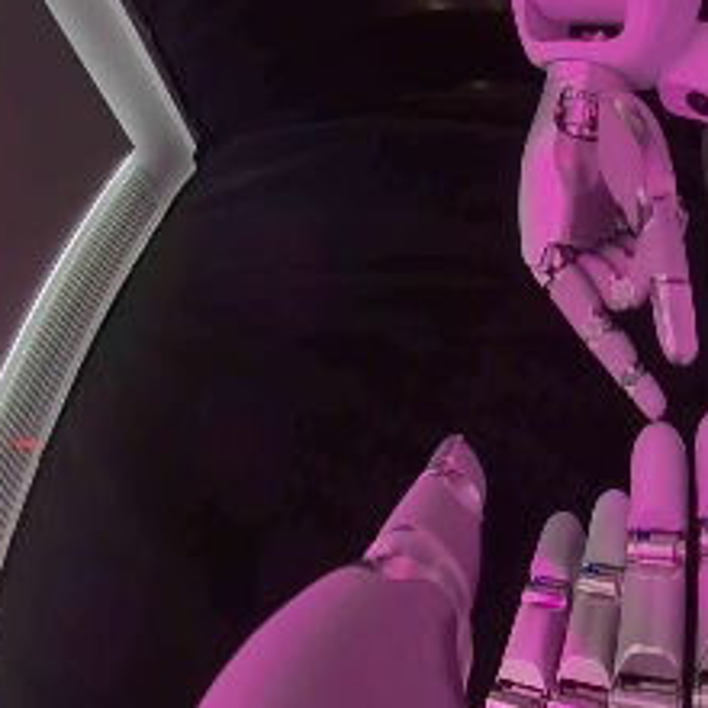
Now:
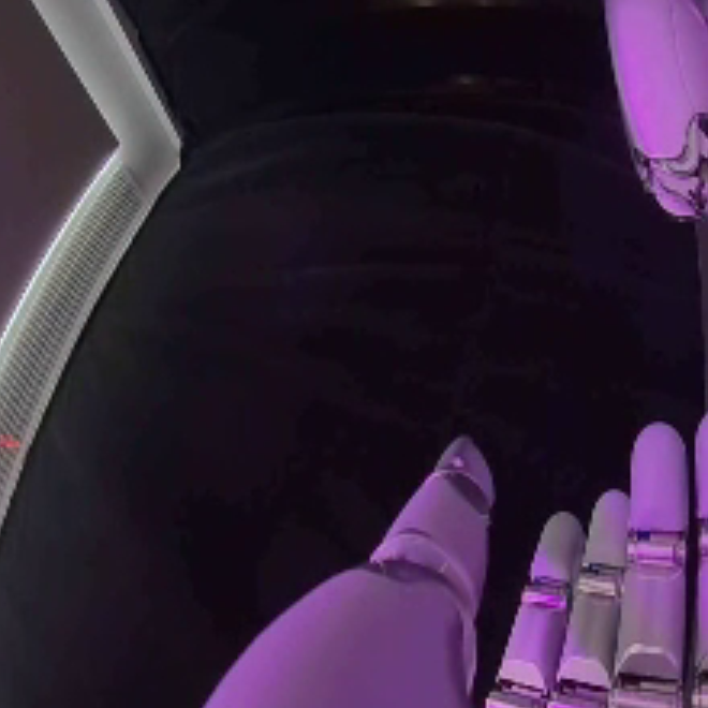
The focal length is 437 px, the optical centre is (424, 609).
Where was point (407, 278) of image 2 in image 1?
[421, 286]
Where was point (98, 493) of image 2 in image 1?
[110, 495]
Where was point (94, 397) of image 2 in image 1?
[108, 398]
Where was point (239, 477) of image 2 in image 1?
[252, 483]
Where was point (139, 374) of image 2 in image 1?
[153, 377]
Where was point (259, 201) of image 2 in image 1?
[273, 205]
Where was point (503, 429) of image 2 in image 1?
[517, 441]
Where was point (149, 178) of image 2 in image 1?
[164, 181]
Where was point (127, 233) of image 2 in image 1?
[141, 234]
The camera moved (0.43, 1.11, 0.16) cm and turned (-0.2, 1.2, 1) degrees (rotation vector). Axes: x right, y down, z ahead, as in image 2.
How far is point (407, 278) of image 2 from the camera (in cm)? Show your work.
In image 1: (421, 286)
Lens distortion: too large to triangulate
Estimated depth ≈ 80.2 cm
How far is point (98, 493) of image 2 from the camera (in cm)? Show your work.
In image 1: (110, 495)
Lens distortion: too large to triangulate
Estimated depth ≈ 87.0 cm
